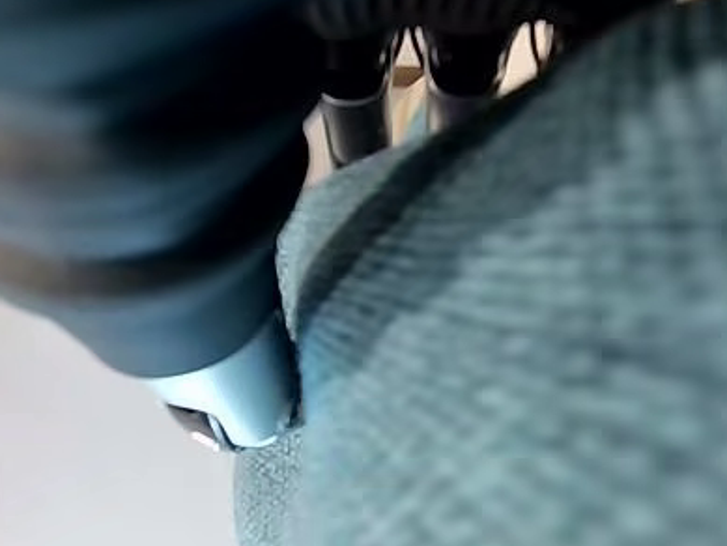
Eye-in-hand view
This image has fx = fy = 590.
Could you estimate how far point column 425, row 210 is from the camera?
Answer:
Approximately 3.6 in.
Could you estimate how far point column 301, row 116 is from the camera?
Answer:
Approximately 2.8 in.
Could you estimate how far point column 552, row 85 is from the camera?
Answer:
Approximately 3.4 in.
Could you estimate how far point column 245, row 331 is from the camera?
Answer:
Approximately 3.5 in.
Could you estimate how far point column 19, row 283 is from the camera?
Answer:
Approximately 2.8 in.
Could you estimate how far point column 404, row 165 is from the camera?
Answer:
Approximately 4.1 in.
